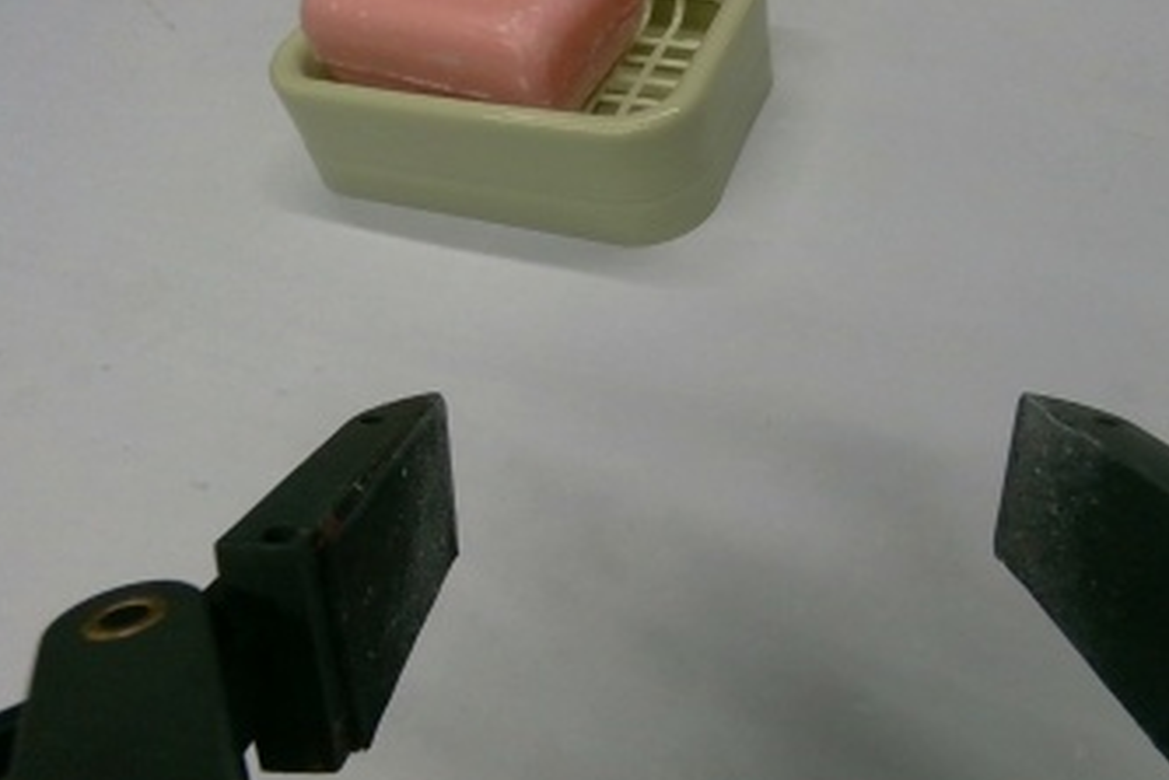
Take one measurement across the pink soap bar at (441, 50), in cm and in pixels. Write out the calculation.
Physical span ≈ 8.0 cm
Edges: (313, 50), (624, 50)
Apparent span = 624 − 313 = 311 px
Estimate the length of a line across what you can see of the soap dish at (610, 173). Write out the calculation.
Physical span ≈ 12.1 cm
Edges: (311, 155), (757, 107)
Apparent span = √((757 − 311)² + (155 − 107)²) = 449 px
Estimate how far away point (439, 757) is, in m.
0.133
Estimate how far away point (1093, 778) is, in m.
0.120
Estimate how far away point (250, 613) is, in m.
0.066
